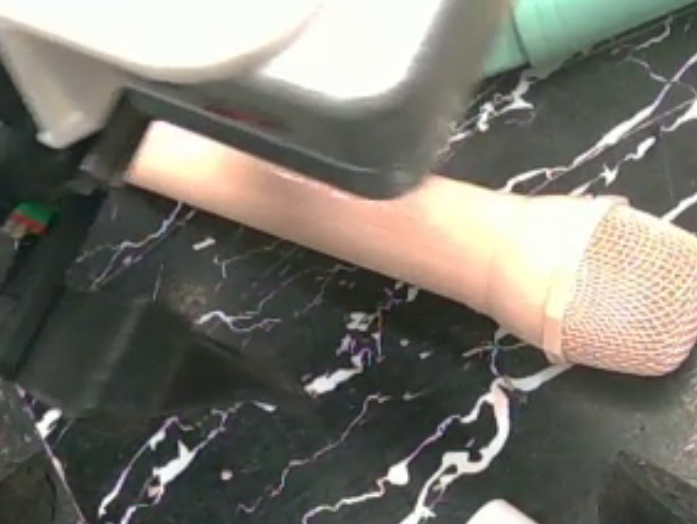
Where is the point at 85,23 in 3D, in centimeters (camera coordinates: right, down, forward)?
(-2.6, -2.4, 9.9)

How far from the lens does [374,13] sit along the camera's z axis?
0.093 metres

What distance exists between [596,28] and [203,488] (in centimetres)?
19.6

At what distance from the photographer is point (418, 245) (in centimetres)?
28.9

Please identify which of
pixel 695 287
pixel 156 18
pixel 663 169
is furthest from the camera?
pixel 663 169

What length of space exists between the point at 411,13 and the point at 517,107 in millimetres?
249

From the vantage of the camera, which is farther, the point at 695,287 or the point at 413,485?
the point at 413,485

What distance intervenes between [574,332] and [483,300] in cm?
3.0

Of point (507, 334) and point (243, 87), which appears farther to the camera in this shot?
point (507, 334)

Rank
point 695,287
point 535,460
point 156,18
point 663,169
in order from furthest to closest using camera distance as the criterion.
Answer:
point 663,169
point 535,460
point 695,287
point 156,18

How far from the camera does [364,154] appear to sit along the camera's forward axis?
10.4 centimetres

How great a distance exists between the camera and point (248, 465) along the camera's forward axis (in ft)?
1.047

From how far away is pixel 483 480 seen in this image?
292 mm

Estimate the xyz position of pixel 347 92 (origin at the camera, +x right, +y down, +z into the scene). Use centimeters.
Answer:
(0.0, -1.6, 9.3)

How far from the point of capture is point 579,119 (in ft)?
1.068

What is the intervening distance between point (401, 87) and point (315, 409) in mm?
235

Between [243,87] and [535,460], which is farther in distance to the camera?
[535,460]

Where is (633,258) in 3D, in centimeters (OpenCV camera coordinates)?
(7.4, -0.1, 25.4)

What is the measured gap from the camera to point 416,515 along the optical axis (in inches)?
11.59

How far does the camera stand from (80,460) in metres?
0.341

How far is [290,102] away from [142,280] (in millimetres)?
273

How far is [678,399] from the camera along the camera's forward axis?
0.282 metres

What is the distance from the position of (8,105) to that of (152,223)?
0.195m
